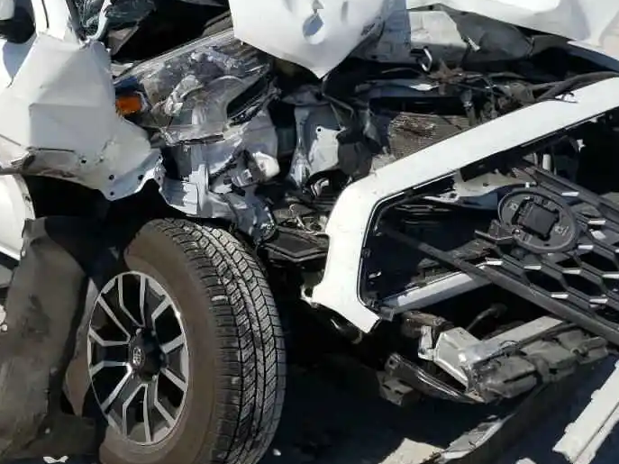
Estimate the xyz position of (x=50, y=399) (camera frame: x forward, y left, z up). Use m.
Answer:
(3.19, 0.88, -0.58)

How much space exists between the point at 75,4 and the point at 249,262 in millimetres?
1260

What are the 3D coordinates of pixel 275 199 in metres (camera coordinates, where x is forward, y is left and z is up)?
(3.33, 0.12, 0.11)

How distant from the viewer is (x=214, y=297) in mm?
2911

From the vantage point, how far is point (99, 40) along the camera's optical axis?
330 cm

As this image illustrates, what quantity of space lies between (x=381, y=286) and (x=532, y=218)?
517 millimetres

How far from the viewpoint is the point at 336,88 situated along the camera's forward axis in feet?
11.0

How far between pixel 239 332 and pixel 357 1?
118 centimetres

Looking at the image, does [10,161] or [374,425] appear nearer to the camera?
[10,161]

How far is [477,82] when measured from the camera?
3.47 meters

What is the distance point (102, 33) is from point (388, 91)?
1.06 meters

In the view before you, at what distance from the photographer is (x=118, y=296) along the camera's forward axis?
3261 millimetres

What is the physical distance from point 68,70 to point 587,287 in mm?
1729

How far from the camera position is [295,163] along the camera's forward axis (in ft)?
10.9

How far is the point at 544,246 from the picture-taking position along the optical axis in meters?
2.97

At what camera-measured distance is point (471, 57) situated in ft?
11.8

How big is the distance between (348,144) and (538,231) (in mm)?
699

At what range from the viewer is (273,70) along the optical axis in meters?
3.25

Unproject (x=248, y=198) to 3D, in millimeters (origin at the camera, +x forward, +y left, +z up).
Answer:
(3232, 210, 114)
